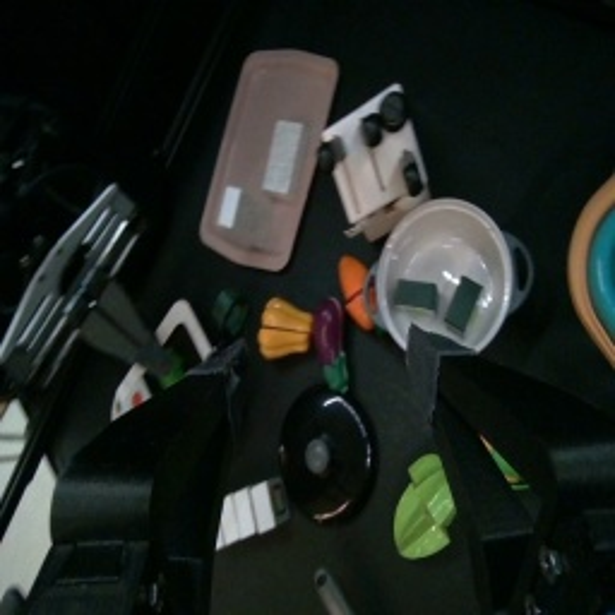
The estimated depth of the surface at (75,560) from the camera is 68 mm.
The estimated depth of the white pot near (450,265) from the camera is 382 mm.
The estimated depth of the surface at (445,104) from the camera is 426 mm.
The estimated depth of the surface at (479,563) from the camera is 100 mm.
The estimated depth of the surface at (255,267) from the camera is 490 mm.
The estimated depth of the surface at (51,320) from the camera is 325 mm.
